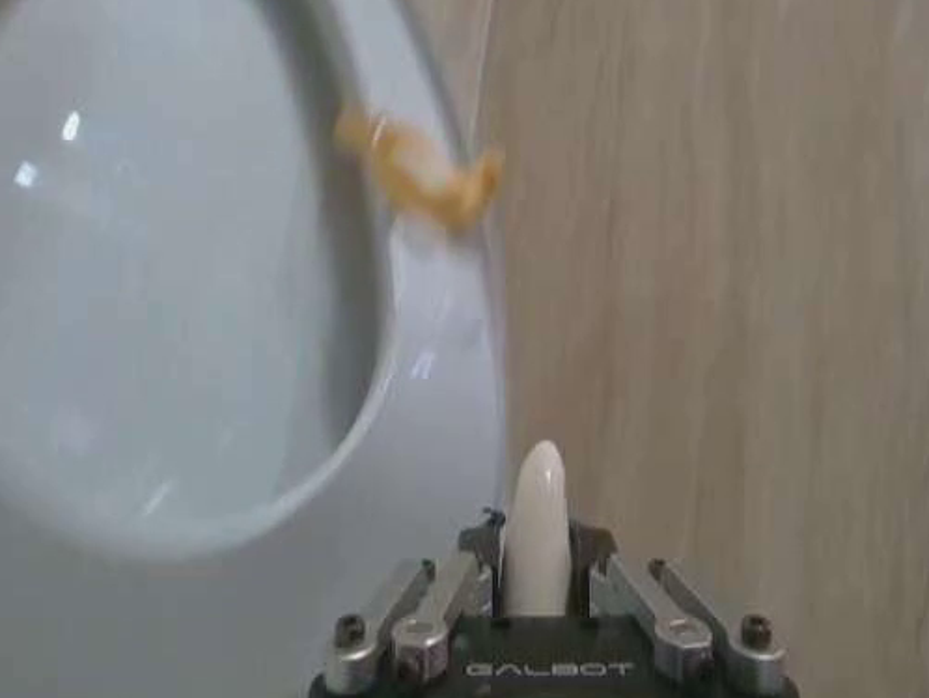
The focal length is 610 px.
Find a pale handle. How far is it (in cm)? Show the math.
Location: (540, 525)
Edges: (504, 529), (568, 529)
Size in pixels = 568 - 504 = 64 px
Actual size ~ 2.0 cm
Depth = focal length * actual size / size in pixels = 610 * 2.0 / 64 = 19.1 cm
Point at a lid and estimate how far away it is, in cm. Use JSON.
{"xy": [114, 275], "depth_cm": 28.2}
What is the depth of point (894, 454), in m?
0.481
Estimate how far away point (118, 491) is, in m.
0.262
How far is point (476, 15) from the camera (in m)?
0.886
